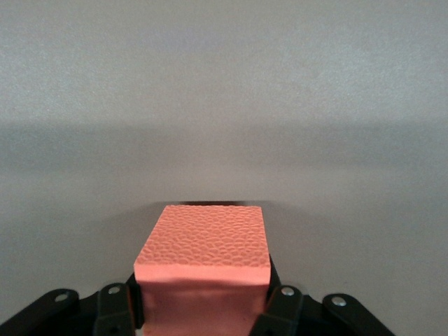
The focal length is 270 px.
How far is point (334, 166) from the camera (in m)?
0.18
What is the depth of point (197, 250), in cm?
12.1
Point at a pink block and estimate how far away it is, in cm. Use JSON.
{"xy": [203, 265], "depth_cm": 11.1}
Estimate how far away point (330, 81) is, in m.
0.17
